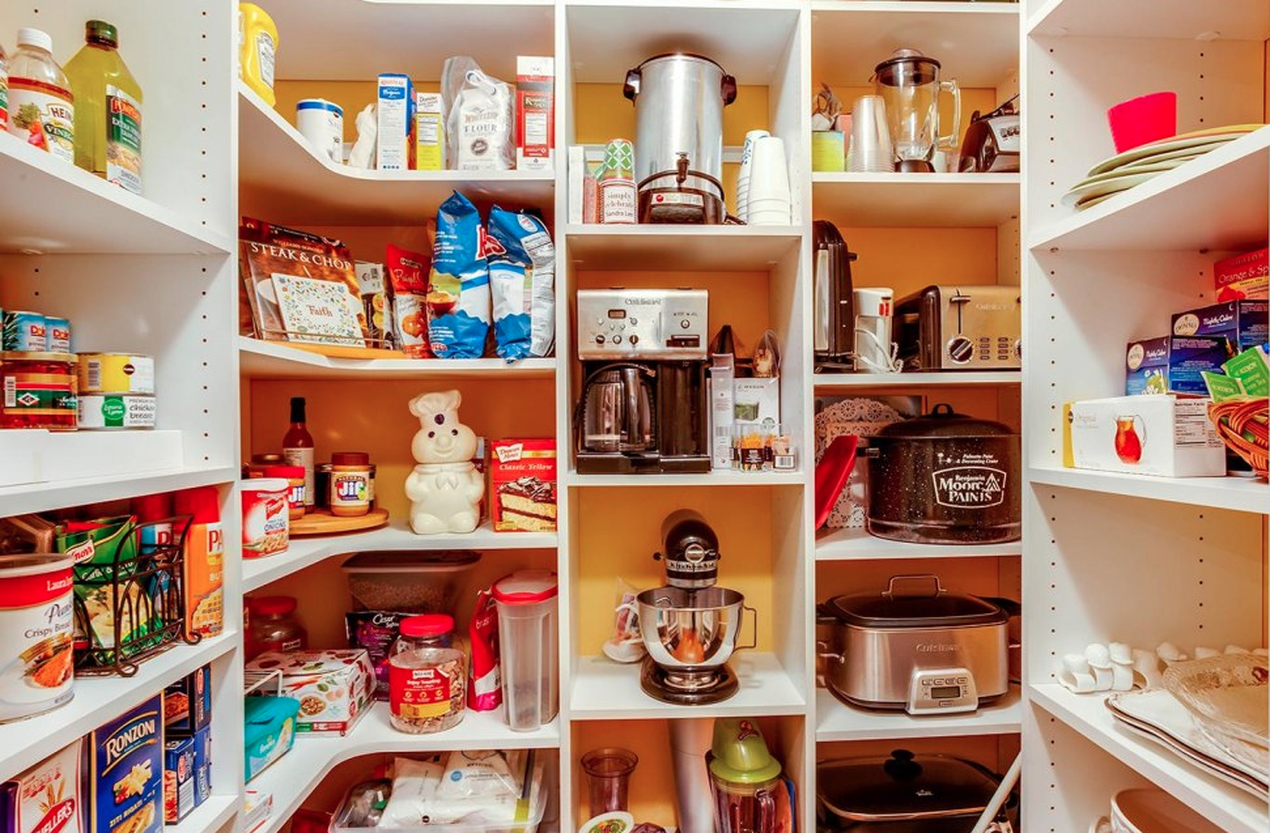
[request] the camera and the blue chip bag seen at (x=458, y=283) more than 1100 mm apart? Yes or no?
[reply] Yes.
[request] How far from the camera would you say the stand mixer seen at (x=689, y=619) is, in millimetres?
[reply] 1688 mm.
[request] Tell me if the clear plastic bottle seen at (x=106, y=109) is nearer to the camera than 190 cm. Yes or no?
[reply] Yes.
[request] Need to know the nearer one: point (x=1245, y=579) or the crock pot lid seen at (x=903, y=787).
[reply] Point (x=1245, y=579).
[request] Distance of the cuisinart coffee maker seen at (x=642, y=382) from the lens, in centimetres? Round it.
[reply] 168 cm.
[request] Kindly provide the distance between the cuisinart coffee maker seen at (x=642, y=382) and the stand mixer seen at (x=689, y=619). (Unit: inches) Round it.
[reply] 19 in.
